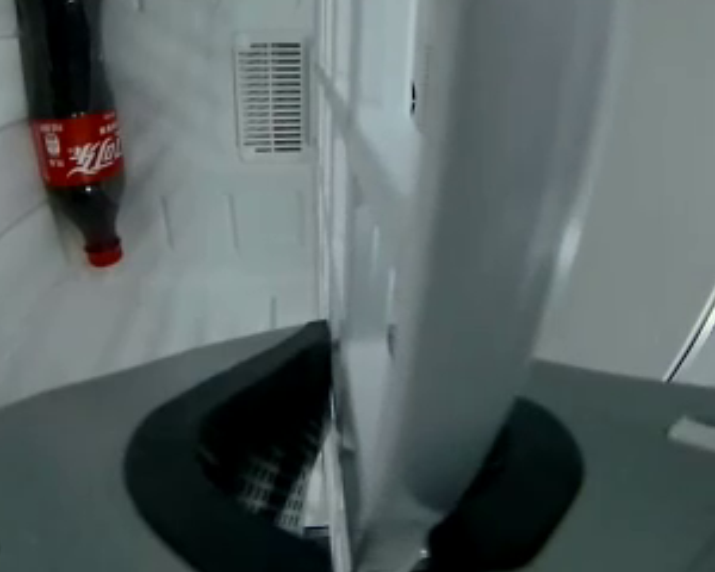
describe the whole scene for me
Two dark gripper fingers sit at the bottom, on either side of a light grey door or panel that runs up through the middle. To the left is a white interior with a slotted vent and a cola bottle that appears cap-down in the image. The right side is mostly a plain grey surface.
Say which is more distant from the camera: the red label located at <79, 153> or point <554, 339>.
Point <554, 339> is deeper.
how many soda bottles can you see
Just one
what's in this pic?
A wrist or gripper camera view with dark jaws around the edge of a pale door or panel, next to a white interior holding a bottle of dark soda.
